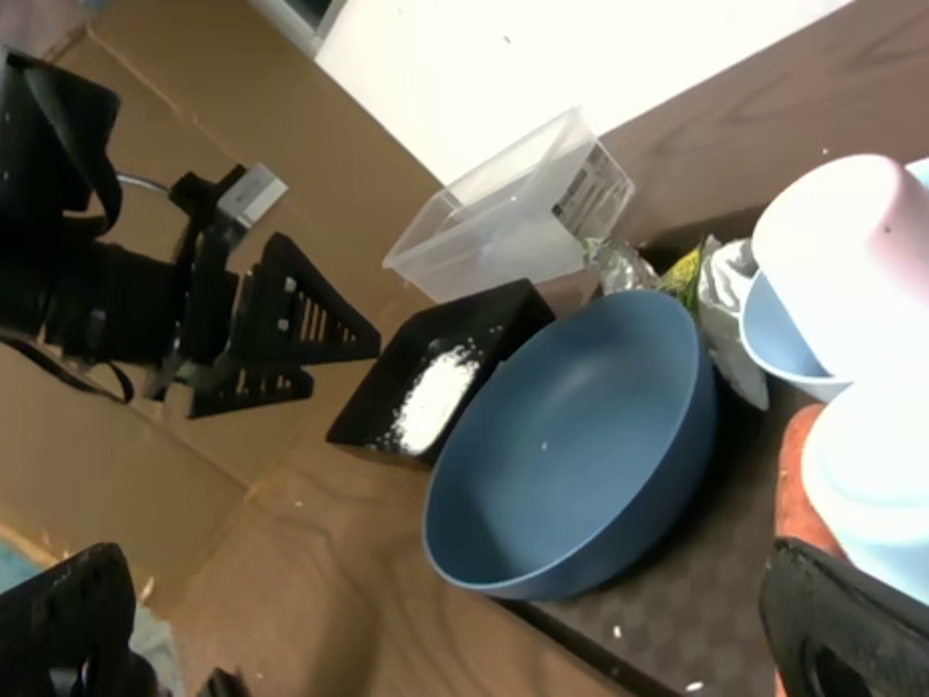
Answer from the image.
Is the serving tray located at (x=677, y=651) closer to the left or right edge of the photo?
Right
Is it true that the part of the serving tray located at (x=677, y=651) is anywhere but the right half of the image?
No
